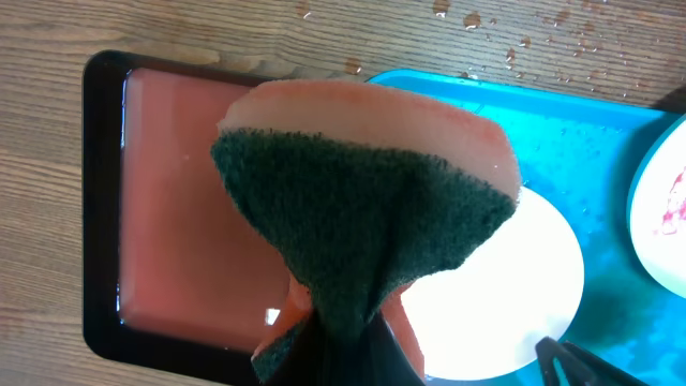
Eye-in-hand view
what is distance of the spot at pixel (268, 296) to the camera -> 33.2 centimetres from the camera.
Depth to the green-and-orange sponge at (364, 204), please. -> Its depth is about 6.7 centimetres.
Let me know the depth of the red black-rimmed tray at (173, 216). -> Roughly 32.3 centimetres.
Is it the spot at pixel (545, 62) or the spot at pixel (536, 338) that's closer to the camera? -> Closer: the spot at pixel (545, 62)
